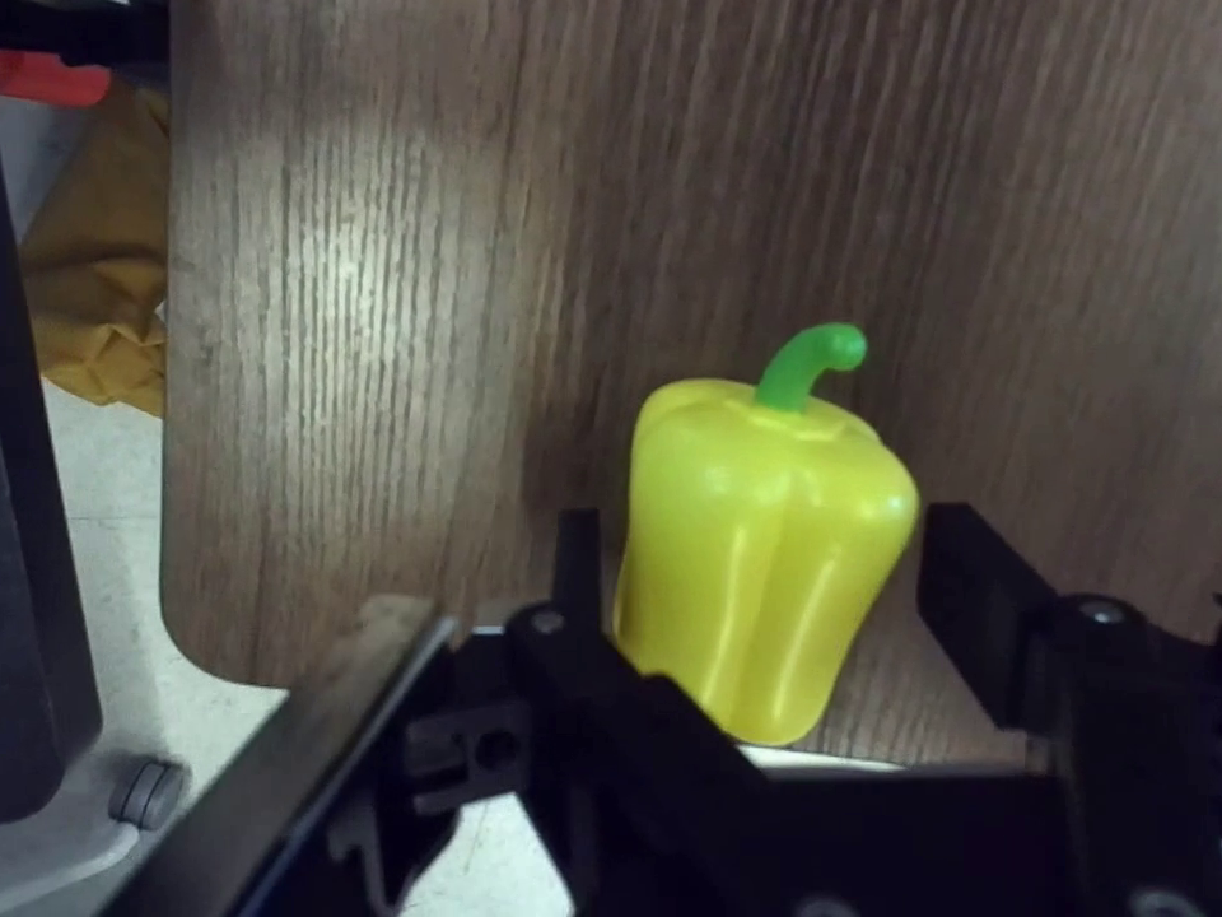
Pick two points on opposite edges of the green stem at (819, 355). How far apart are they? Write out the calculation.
True span ≈ 1.9 cm
Opposite edges: (760, 404), (855, 327)
Span in the image = √((855 - 760)² + (404 - 327)²) = 122 px
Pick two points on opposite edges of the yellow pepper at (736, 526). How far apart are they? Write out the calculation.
True span ≈ 4.4 cm
Opposite edges: (630, 515), (906, 545)
Span in the image = √((906 - 630)² + (545 - 515)²) = 278 px
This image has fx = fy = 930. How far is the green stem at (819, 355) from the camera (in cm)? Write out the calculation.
Depth = focal length · true span / span in the image = 930 · 1.9 / 122 = 14.5 cm
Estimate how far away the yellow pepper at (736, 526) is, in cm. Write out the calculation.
Depth = focal length · true span / span in the image = 930 · 4.4 / 278 = 14.7 cm
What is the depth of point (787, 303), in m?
0.17
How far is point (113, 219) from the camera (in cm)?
70.8
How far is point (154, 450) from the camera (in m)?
0.87
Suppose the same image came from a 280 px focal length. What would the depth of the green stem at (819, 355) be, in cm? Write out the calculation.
Depth = focal length · true span / span in the image = 280 · 1.9 / 122 = 4.4 cm
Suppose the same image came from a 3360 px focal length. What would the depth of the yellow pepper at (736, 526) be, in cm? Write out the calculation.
Depth = focal length · true span / span in the image = 3360 · 4.4 / 278 = 53.2 cm
